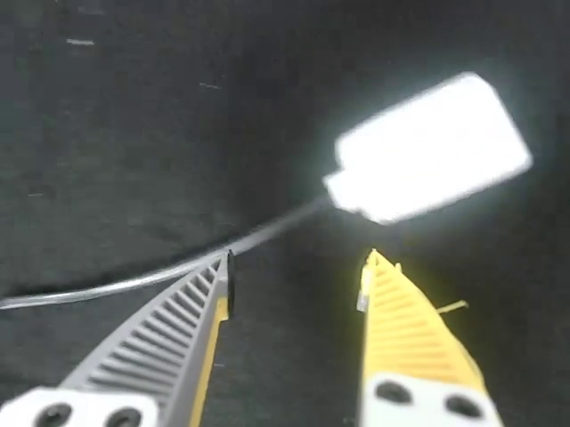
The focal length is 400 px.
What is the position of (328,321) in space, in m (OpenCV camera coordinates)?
(0.021, 0.045, 0.162)

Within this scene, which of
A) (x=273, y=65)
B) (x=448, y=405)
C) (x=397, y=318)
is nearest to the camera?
(x=448, y=405)

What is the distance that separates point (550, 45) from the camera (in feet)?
0.48

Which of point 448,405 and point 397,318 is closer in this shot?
point 448,405

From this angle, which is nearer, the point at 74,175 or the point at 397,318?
the point at 397,318

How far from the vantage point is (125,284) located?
15.7cm

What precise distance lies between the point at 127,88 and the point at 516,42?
0.460ft

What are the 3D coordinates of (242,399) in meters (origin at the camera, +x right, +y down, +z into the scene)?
(-0.013, 0.079, 0.167)

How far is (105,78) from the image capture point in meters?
0.14

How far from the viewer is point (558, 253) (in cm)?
15.9

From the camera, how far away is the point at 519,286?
16.1 centimetres

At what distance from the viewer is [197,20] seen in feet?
0.47

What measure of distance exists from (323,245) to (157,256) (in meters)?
0.06

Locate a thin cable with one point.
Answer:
(168, 270)

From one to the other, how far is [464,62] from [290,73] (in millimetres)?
63

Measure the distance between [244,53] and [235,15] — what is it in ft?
0.04

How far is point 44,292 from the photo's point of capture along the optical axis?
15.7 centimetres

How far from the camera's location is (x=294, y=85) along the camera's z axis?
0.15 meters
